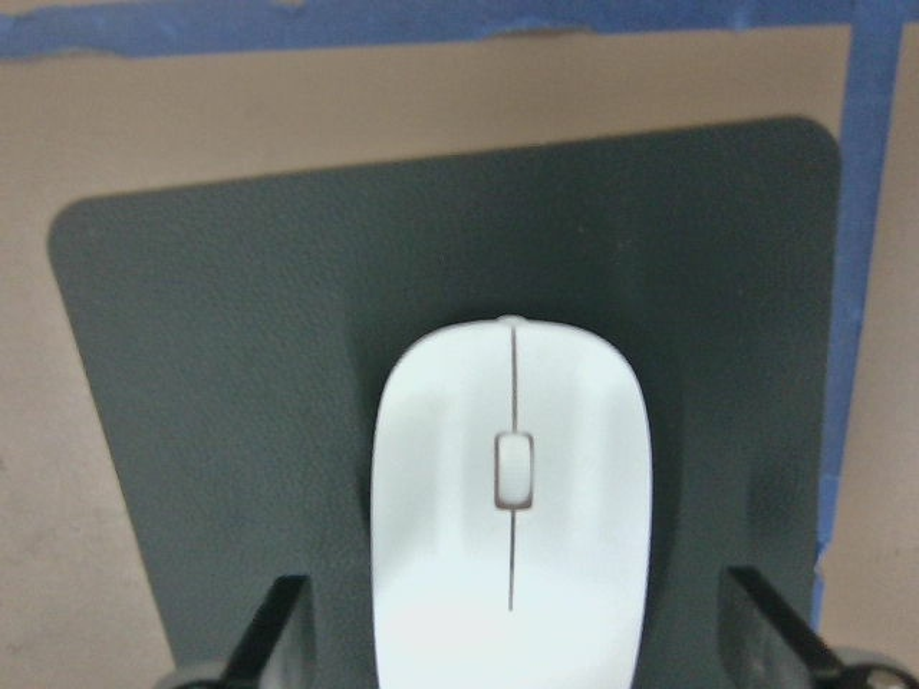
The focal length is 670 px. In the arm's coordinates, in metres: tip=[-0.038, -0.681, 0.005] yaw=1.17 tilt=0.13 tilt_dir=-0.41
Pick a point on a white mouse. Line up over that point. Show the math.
White mouse: pixel (511, 495)
Spot straight below the gripper: (511, 584)
Offset right in the image ≈ 0.000 m
Offset up in the image ≈ 0.028 m
Image right, in the arm's axes = (cos(yaw), sin(yaw)) = (cos(1.17), sin(1.17)) = (0.390, 0.921)
Image up, in the arm's axes = (-sin(yaw), cos(yaw)) = (-0.921, 0.390)
Move = offset right × image right + offset up × image up = 0.000 × (0.390, 0.921) + 0.028 × (-0.921, 0.390) = (-0.026, 0.011) m
Target = tip + move = (-0.038, -0.681) + (-0.026, 0.011) = (-0.064, -0.670) m
Length of the move = √((-0.026)² + 0.011²) = 0.028 m
Lined up already (within 0.02 m)? 0.028 ≥ 0.02, so no
